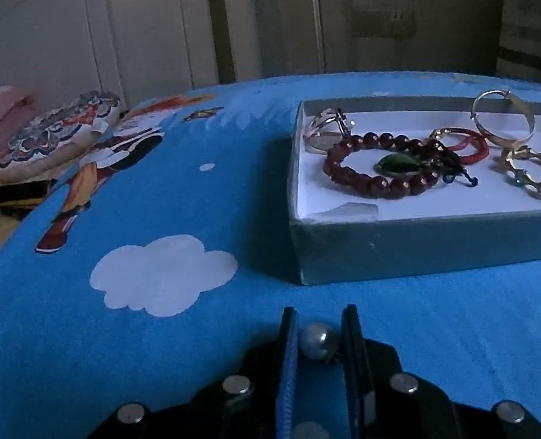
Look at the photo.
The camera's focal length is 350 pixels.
Prompt: How far from the camera would you say the blue sheet at (491,314) is in m?
Response: It's about 0.118 m away.

Prompt: What's the distance to the spot at pixel (133,258) from the camera position in m?
Response: Close to 0.189 m.

Prompt: Measure how much further back the spot at pixel (129,48) is relative to the spot at pixel (43,355). In m, please.
Response: By about 0.764 m.

